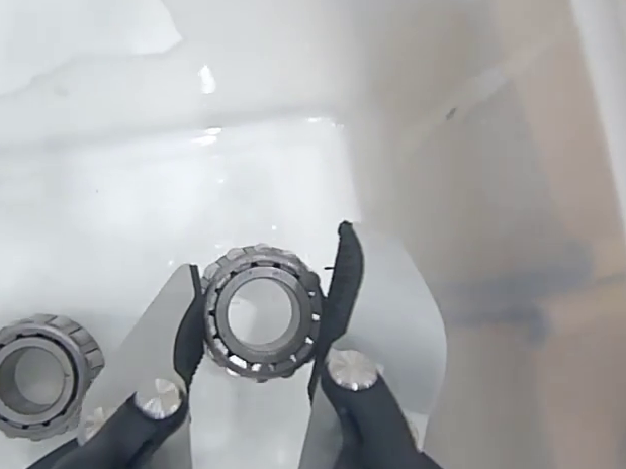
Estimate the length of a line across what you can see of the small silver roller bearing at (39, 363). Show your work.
True size: about 3.7 cm
Edge pixels: (7, 434), (61, 317)
Size in the image = sqrt((61 - 7)^2 + (434 - 317)^2) = 129 px
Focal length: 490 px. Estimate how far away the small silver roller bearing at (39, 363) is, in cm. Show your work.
Distance from the camera = focal length * true size / size in the image = 490 * 3.7 / 129 = 14.1 cm
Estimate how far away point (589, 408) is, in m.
0.090
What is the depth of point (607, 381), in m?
0.086
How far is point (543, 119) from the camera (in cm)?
9.2
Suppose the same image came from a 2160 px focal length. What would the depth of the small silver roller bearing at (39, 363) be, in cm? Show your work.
Distance from the camera = focal length * true size / size in the image = 2160 * 3.7 / 129 = 62.0 cm
